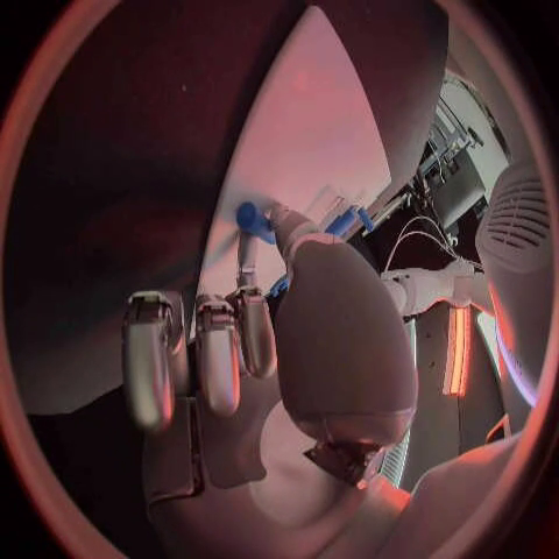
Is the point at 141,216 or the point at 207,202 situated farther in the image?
the point at 207,202

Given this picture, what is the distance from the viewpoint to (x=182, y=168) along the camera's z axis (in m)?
0.06

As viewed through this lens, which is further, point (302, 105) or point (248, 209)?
point (248, 209)

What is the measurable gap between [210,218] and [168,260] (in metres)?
0.04

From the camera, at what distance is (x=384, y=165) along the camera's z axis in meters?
0.19

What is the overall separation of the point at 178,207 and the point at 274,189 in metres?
0.06

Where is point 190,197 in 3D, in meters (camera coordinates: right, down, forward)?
(-0.044, -0.034, 0.070)

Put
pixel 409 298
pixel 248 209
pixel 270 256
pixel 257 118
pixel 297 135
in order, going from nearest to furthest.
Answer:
pixel 257 118 < pixel 297 135 < pixel 248 209 < pixel 270 256 < pixel 409 298

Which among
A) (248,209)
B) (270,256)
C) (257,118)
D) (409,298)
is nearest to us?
(257,118)

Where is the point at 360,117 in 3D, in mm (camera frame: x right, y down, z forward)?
(65, -100, 85)

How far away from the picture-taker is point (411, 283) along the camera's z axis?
1.137ft

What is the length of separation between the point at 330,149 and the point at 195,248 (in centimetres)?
11.8

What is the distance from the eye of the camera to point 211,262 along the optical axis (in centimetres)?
12.8

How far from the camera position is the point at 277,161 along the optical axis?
0.278 feet

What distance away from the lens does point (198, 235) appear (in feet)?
0.32

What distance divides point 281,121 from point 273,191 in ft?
0.14

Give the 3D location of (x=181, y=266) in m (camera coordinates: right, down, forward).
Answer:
(-0.072, -0.008, 0.107)

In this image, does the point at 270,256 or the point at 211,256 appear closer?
the point at 211,256

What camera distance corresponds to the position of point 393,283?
1.213 ft

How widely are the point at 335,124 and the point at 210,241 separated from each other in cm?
11.0

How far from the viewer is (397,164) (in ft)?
0.73

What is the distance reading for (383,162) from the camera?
0.18 m

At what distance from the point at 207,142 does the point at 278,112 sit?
0.04m
